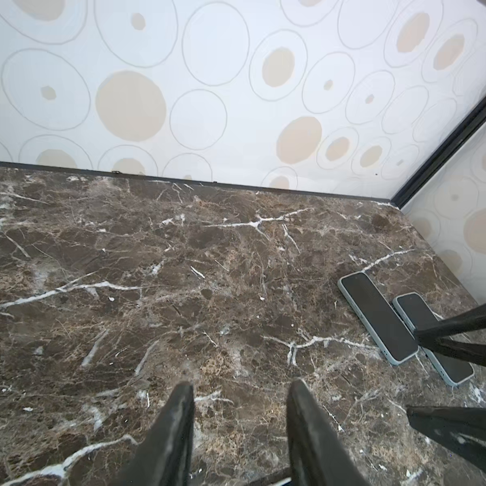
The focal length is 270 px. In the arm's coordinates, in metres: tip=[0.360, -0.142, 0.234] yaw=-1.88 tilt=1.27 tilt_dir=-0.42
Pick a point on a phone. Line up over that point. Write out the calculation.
Phone: pixel (382, 321)
Spot straight below the gripper: (153, 483)
Gap right in the picture ~ 0.332 m
Gap up in the picture ~ 0.200 m
Picture right, in the arm's axes = (cos(yaw), sin(yaw)) = (cos(-1.88), sin(-1.88)) = (-0.304, -0.953)
Picture up, in the arm's axes = (-sin(yaw), cos(yaw)) = (0.953, -0.304)
Move = gap right * picture right + gap up * picture up = 0.332 * (-0.304, -0.953) + 0.200 * (0.953, -0.304) = (0.090, -0.377) m
Goal = tip + move = (0.360, -0.142) + (0.090, -0.377) = (0.450, -0.519) m
Length of the move = sqrt(0.090**2 + (-0.377)**2) = 0.388 m
Lined up before the move (within 0.02 m)? 0.388 >= 0.02, so no
